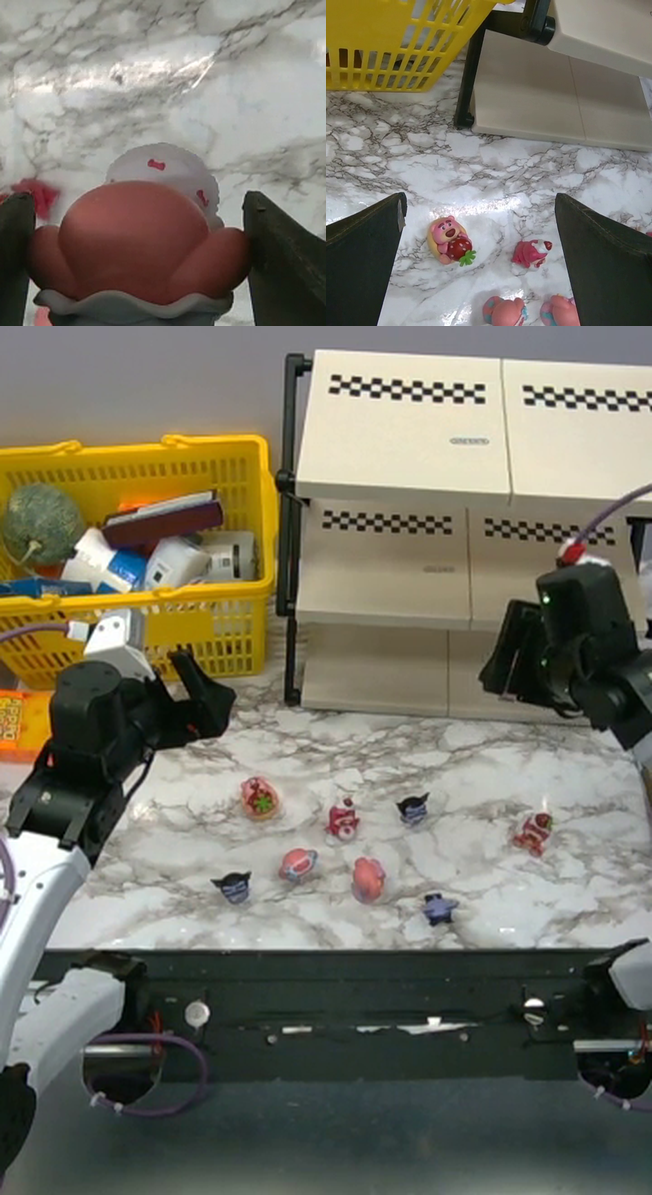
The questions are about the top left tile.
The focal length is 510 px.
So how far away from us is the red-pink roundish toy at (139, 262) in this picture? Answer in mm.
116
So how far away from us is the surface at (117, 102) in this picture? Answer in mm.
405
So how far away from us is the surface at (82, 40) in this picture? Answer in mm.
405
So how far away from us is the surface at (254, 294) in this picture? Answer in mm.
135
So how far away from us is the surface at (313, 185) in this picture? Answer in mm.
375
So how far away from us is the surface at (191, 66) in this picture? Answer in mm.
386
